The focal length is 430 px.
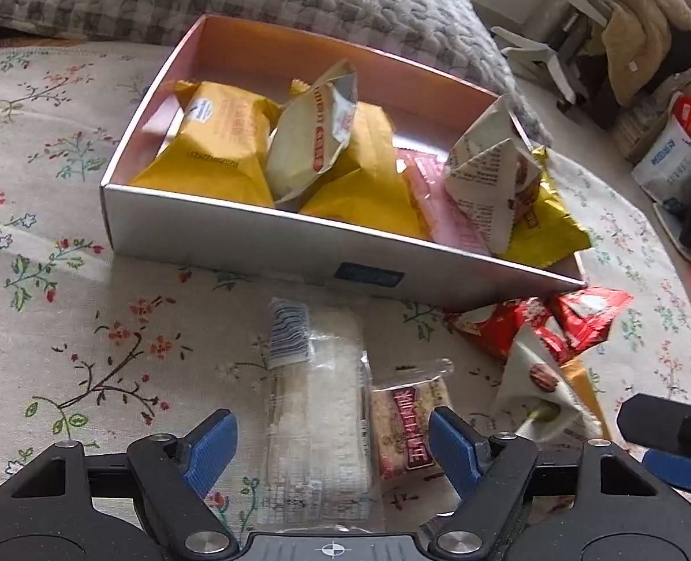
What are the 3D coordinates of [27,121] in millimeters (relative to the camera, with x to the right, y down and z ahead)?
(-206, -110, 212)

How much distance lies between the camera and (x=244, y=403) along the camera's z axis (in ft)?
0.577

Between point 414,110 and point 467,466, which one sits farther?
point 414,110

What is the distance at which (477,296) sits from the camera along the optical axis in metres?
0.227

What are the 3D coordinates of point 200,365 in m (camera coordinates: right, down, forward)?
(-0.063, 0.037, 0.178)

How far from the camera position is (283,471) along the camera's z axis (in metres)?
0.157

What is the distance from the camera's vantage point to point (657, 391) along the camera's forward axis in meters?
0.276

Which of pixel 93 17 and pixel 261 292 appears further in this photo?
pixel 93 17

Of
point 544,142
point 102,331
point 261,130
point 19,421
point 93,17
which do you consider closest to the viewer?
point 19,421

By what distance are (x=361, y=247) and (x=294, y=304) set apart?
0.041 metres

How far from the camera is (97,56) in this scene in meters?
0.268

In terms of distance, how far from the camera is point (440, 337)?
226 mm

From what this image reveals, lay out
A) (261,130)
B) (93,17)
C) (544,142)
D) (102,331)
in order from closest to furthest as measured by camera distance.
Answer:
(102,331) < (261,130) < (93,17) < (544,142)

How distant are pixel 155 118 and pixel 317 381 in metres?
0.172

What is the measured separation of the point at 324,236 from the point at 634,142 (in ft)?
6.405

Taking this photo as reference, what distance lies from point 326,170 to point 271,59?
15.3cm

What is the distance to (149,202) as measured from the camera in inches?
6.46

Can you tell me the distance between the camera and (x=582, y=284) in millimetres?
219

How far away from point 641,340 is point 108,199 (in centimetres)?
38.7

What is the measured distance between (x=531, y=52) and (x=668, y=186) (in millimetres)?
803

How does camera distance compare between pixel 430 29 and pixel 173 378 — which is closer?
pixel 173 378

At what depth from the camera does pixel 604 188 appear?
0.429m

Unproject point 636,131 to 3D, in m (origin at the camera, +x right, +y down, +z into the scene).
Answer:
(1.282, -0.682, 1.511)
